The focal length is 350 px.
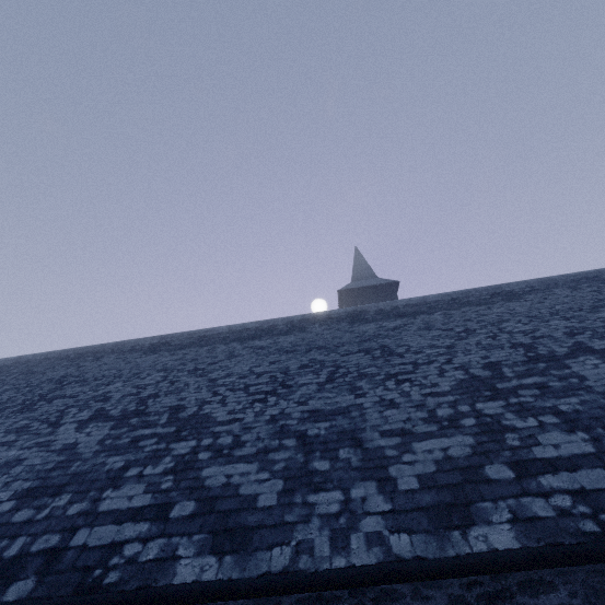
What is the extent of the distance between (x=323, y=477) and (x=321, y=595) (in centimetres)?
145

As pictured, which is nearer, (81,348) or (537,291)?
(537,291)

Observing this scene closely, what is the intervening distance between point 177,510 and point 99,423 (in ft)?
12.8

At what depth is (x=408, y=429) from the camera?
19.6 ft

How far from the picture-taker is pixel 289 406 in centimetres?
740

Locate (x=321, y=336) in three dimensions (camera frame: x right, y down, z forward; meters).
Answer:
(0.61, 1.10, 11.16)

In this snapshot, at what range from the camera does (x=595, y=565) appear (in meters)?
3.78

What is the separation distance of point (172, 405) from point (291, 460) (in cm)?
376

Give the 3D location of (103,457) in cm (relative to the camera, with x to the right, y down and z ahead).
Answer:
(-370, 290, 670)

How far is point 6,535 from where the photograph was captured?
534 cm

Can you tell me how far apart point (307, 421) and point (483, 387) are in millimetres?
3439

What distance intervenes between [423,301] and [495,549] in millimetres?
8928

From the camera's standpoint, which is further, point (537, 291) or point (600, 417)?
point (537, 291)

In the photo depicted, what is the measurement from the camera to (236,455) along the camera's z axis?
20.1 ft

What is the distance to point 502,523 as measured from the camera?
4.10 metres

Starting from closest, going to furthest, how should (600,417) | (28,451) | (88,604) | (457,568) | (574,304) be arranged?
(457,568), (88,604), (600,417), (28,451), (574,304)

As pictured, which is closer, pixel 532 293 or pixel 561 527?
pixel 561 527

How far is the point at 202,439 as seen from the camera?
22.2ft

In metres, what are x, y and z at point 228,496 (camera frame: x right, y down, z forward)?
(-1.09, 2.86, 5.27)

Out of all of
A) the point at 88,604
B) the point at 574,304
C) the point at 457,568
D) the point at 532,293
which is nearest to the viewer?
the point at 457,568

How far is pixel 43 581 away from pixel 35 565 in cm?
38

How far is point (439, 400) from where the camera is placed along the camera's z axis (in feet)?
21.6

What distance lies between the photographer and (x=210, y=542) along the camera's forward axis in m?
4.60
